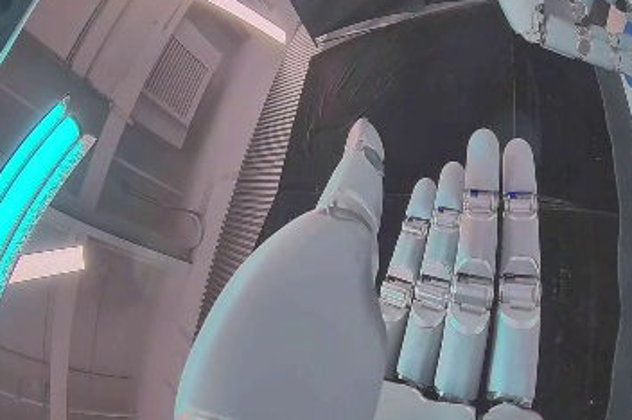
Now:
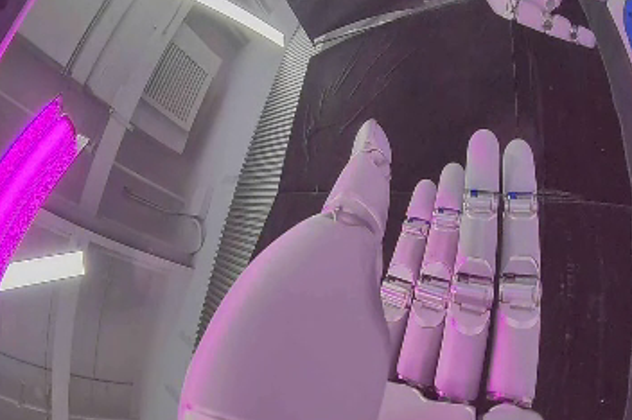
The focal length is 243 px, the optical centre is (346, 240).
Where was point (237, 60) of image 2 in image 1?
[238, 55]
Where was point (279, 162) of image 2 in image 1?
[279, 160]
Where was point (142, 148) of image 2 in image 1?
[142, 142]
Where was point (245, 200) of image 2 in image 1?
[244, 196]
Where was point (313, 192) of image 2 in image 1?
[313, 191]
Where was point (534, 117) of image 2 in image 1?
[532, 121]
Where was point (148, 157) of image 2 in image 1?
[147, 151]
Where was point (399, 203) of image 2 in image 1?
[399, 203]
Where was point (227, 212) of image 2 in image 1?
[226, 208]
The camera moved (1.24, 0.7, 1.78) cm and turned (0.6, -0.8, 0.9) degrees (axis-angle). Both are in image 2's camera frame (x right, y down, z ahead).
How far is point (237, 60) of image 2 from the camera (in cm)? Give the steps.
Match in image 1: (238, 55)
Lens distortion: too large to triangulate
Depth by eye: about 199.7 cm
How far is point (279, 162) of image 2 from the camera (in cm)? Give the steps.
Match in image 1: (279, 160)
Lens distortion: too large to triangulate
Depth by eye: about 122.4 cm
